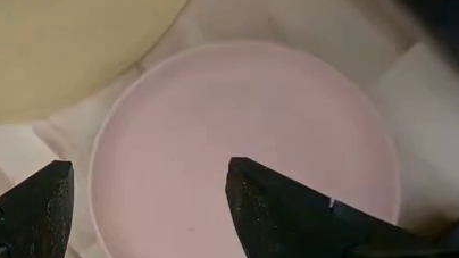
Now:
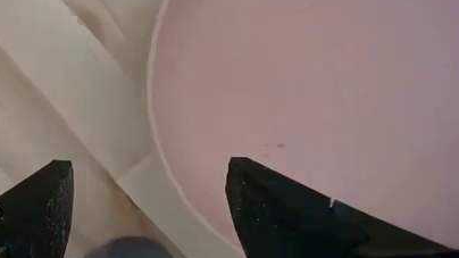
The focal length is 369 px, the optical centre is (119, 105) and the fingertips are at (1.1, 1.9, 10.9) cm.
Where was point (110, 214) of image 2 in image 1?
out of view
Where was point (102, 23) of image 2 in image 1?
[64, 149]
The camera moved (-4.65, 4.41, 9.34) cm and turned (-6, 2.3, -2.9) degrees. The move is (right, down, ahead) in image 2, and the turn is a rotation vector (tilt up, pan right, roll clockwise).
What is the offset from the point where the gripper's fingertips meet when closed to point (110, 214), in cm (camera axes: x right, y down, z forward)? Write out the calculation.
Same point in image 1: out of view, so can't triangulate
Depth ≈ 21.2 cm
Right of the camera = (x − centre x) × depth / focal length = (110 − 119) × 21.2 / 369 = -0.5 cm
Down from the camera = (y − centre y) × depth / focal length = (214 − 105) × 21.2 / 369 = 6.3 cm
Offset = (right, down, depth) − fingertips = (-0.5, 6.3, 21.2) − (1.1, 1.9, 10.9) = (-1.6, 4.4, 10.3) cm
If I closed now, would that point be between the fingertips? no
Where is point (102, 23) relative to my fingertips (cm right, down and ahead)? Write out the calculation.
Same point in image 1: (64, 149)
Lens distortion: small
Corrected for the turn = (64, 149) rotated by (6, -2.3, 2.9) degrees = (48, 107)
Disparity in y = 107 − 23 = 84 px
Pixels from centre = 107 − 105 = 2 px
Depth = (focal length × move down − pixels from centre × move ahead) / disparity = (369 × 4.41 − 2 × 9.34) / 84 = (1627.29 − 18.68) / 84 = 1608.61 / 84 = 19.2 cm
Right of the camera = (x − centre x) × depth / focal length = (102 − 119) × 19.2 / 369 = -0.9 cm
Down from the camera = (y − centre y) × depth / focal length = (23 − 105) × 19.2 / 369 = -4.3 cm
Offset = (right, down, depth) − fingertips = (-0.9, -4.3, 19.2) − (1.1, 1.9, 10.9) = (-2.0, -6.2, 8.3) cm
If I closed now, would that point be between the fingertips? no
